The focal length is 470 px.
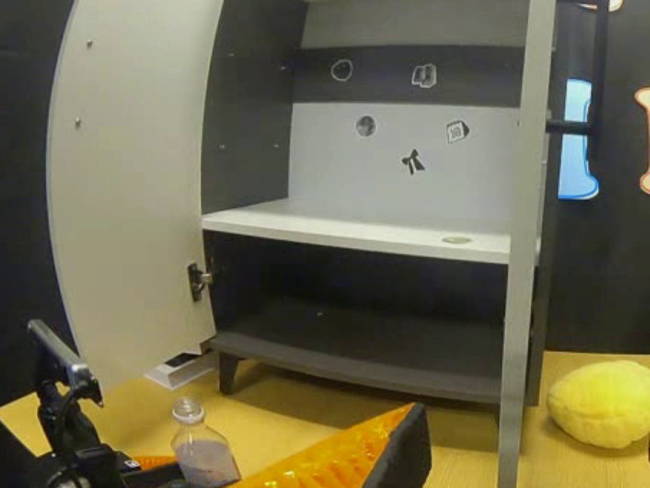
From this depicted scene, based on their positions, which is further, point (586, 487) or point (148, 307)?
point (148, 307)

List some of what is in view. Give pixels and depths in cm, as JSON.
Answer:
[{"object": "cushion", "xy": [607, 405], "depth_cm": 57.5}]

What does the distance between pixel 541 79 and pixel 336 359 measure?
0.532 meters

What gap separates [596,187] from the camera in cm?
83.7

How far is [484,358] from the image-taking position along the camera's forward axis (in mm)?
613

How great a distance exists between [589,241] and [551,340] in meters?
0.312

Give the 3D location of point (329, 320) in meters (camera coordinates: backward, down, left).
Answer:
(-0.801, 0.149, -0.002)

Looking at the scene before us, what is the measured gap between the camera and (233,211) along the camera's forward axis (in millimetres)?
793

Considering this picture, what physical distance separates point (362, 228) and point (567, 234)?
57.1 cm

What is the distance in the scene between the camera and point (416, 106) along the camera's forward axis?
2.702 ft

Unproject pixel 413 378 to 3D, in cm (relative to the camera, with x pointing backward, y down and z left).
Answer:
(-58.6, 20.2, -10.7)

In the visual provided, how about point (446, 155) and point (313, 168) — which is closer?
point (446, 155)

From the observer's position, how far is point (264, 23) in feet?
2.516

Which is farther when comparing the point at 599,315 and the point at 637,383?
the point at 599,315

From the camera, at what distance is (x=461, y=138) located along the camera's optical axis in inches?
31.53

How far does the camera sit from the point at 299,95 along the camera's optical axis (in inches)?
36.35

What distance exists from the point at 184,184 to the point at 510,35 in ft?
2.061

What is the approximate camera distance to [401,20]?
79.6 cm
